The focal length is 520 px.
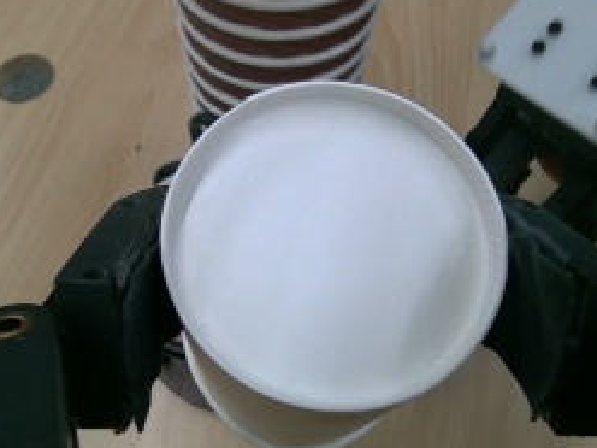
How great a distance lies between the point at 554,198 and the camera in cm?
23.4

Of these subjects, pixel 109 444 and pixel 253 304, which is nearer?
pixel 253 304

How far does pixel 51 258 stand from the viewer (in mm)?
344

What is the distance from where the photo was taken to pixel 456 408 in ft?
1.034

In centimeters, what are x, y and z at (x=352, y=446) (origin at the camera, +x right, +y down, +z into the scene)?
(3.1, 12.8, 30.3)

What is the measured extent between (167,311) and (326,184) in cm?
3.6

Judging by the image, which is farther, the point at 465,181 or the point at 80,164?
the point at 80,164

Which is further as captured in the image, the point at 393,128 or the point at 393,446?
the point at 393,446

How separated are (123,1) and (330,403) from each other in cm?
45.6

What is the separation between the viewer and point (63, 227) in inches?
13.93

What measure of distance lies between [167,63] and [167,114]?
50mm

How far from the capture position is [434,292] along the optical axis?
81 mm

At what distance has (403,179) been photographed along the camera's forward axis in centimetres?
8.7

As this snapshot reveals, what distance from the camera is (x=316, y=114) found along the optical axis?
8.9cm

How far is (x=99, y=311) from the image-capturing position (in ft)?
0.232

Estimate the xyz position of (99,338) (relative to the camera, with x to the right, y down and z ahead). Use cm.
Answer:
(-2.8, 1.6, 7.2)

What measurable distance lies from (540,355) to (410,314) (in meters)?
0.021
